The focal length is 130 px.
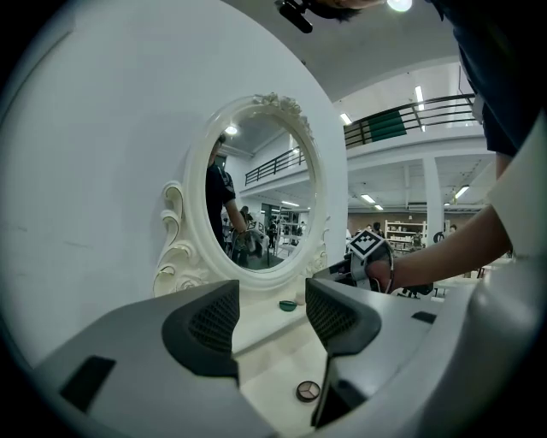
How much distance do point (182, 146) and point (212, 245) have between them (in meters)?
0.253

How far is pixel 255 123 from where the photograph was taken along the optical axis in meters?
0.383

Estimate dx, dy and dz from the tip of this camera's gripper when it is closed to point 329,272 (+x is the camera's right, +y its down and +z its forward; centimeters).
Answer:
(12.9, 7.7, 16.6)

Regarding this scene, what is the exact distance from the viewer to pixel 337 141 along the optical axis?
0.759 m

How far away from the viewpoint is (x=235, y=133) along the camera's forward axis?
340 mm

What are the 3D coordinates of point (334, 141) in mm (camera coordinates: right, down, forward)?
(416, -495, 729)

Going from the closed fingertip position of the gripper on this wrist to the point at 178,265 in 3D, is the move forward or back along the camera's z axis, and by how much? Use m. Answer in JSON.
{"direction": "forward", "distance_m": 0.138}

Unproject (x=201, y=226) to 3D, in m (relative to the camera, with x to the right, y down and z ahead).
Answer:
(-0.155, 0.020, 0.268)

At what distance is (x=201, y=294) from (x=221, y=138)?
365mm

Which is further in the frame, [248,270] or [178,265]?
[248,270]

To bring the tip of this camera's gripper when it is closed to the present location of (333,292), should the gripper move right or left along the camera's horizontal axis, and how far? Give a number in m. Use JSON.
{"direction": "right", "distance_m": 0.028}

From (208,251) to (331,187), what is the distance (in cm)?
64.3

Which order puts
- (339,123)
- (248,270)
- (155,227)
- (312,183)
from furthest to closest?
(339,123) > (312,183) > (248,270) > (155,227)

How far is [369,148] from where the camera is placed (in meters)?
2.094

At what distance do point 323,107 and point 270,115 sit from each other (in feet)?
1.860

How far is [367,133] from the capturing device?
2.288m

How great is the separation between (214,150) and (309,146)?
0.409 m

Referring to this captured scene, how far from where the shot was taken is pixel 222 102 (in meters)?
0.298

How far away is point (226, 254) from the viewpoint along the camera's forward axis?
0.333m

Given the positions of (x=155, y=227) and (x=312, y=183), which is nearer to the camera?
(x=155, y=227)

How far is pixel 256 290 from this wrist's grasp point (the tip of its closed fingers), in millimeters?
299

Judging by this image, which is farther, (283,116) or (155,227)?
(283,116)

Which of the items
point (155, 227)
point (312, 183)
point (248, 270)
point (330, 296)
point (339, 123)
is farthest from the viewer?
point (339, 123)

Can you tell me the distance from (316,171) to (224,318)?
0.605 m

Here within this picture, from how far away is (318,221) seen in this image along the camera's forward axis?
55.6cm

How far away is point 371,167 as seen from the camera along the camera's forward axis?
7.208 feet

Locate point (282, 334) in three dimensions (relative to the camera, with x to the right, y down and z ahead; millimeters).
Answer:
(37, 378, 333)
